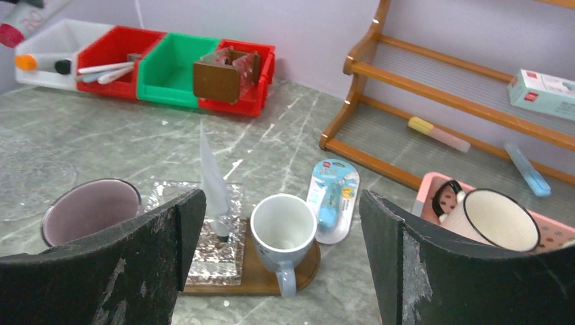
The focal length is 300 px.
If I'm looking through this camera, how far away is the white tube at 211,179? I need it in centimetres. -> About 28.1cm
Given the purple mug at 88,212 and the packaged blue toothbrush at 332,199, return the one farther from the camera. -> The packaged blue toothbrush
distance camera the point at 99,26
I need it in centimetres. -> About 64.8cm
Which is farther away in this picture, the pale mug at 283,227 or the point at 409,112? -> The point at 409,112
